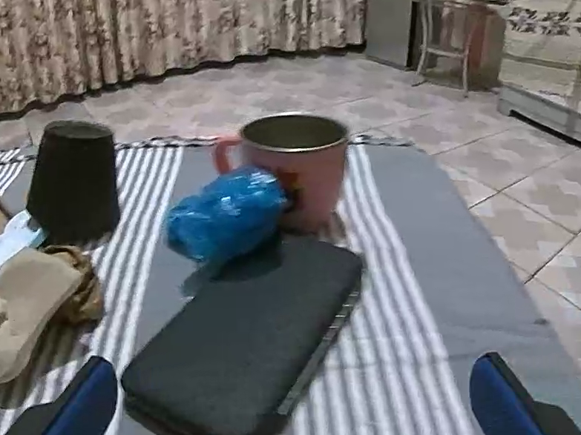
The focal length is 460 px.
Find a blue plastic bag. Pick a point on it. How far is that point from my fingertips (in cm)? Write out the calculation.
Where the fingertips would meet: pixel (295, 352), depth ≈ 12.9 cm
Blue plastic bag: pixel (225, 219), depth ≈ 26.3 cm
Ahead = object depth - fingertip depth = 26.3 - 12.9 = 13.4 cm
Right of the fingertips ≈ -3.9 cm
Down from the fingertips ≈ -4.0 cm
Distance = √(ahead² + right² + down²) = √(13.4² + (-3.9)² + (-4.0)²) = 14.5 cm
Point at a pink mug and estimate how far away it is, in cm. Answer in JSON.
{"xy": [291, 153], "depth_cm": 28.8}
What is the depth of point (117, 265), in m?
0.300
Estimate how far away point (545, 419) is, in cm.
7.4
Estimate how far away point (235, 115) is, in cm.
187.2
